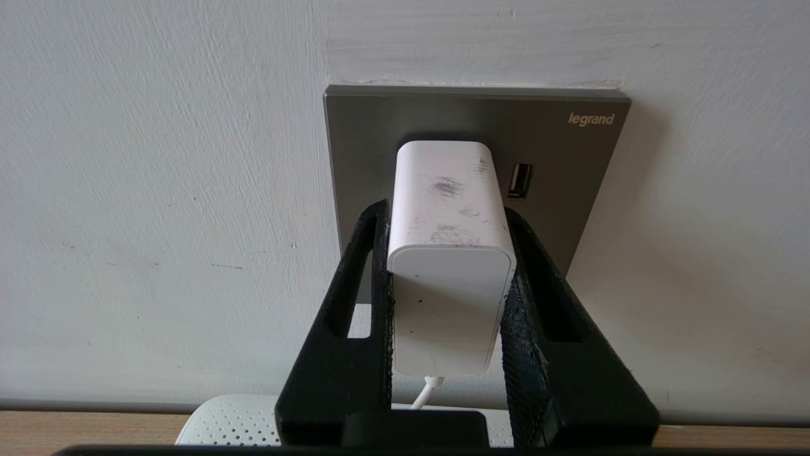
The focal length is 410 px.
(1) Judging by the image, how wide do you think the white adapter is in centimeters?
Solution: 2.9cm
